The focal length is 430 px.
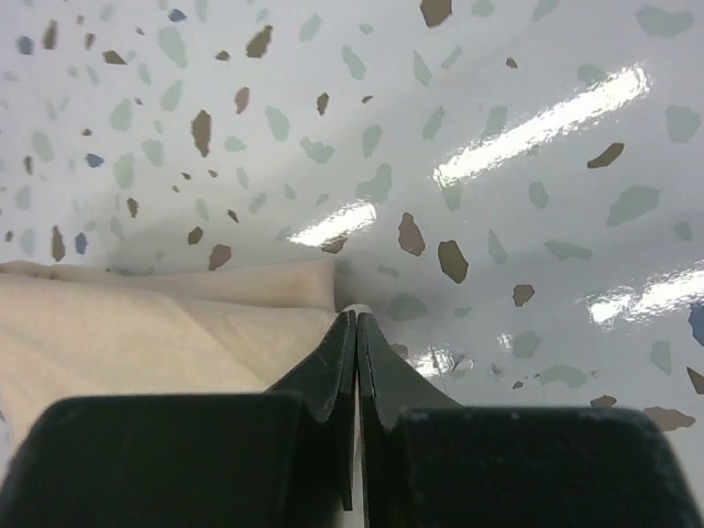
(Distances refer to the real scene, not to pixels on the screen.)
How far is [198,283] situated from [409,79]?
0.450ft

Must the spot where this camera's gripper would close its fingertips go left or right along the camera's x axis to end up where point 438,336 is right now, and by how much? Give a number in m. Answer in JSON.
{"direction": "right", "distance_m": 0.039}

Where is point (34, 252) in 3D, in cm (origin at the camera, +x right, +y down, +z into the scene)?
(-24.4, -1.4, 31.9)

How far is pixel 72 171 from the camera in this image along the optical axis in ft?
0.94

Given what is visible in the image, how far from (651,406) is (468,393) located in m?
0.08

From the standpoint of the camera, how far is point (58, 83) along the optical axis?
0.28 m

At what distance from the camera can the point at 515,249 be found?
19.0 cm

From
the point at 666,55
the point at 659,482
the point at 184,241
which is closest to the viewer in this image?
the point at 659,482

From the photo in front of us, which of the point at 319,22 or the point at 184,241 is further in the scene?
the point at 184,241

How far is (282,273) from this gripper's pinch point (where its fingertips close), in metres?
0.06

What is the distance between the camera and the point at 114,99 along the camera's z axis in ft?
0.86

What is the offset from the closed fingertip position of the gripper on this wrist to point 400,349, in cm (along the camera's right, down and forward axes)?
(2.2, 2.2, 7.0)

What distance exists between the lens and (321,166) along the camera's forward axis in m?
0.22

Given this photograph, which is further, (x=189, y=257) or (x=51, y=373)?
(x=189, y=257)

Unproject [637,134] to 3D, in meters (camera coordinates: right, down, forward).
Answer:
(0.107, -0.052, 0.165)

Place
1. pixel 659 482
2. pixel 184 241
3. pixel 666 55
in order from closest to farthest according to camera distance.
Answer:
1. pixel 659 482
2. pixel 666 55
3. pixel 184 241

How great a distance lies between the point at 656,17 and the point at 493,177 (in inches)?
3.11

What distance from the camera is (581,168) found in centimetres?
17.4

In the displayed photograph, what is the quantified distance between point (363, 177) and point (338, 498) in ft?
0.54

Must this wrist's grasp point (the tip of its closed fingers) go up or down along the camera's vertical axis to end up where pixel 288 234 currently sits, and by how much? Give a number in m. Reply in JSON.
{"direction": "up", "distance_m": 0.037}

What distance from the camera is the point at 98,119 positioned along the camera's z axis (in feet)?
0.89

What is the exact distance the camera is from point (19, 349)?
8.14 inches

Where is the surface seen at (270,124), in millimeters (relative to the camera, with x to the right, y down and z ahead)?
(-47, -76, 224)

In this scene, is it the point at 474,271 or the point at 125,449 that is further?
the point at 474,271

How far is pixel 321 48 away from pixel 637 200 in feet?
0.51

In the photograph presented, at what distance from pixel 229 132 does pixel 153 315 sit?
115 mm

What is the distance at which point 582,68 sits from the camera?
168mm
